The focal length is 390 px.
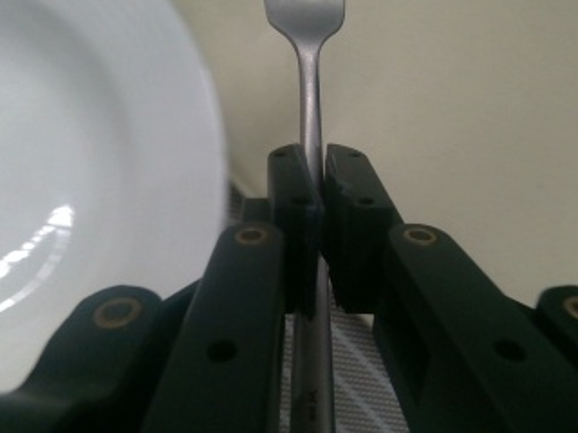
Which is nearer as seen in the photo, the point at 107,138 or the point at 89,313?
the point at 89,313

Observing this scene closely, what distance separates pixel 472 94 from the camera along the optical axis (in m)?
0.18

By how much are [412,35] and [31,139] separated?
165 millimetres

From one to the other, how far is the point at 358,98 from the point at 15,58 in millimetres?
136

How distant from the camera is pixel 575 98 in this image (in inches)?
7.16

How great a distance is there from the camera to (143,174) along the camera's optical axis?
0.13 metres

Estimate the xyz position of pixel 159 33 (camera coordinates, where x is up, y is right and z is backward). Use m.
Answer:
(0.063, -0.044, -0.133)

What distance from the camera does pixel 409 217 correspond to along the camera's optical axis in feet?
0.54

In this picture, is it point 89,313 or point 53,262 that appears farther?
point 53,262

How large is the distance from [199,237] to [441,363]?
3.46 inches

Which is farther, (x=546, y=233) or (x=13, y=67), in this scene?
(x=546, y=233)

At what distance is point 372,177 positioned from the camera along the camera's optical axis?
9.4 cm

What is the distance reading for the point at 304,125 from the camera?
0.12m

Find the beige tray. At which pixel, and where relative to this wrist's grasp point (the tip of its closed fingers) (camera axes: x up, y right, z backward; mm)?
[492,136], offset (31, 86, -67)

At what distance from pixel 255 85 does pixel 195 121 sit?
4.3 centimetres

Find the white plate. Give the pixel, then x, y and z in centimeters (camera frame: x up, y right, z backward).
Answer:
(40, 199), at (0.7, -9.5, -14.8)

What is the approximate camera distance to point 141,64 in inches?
5.28

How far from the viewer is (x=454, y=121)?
0.17 metres

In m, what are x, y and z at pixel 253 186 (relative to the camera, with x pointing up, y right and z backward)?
(0.012, -0.014, -0.157)
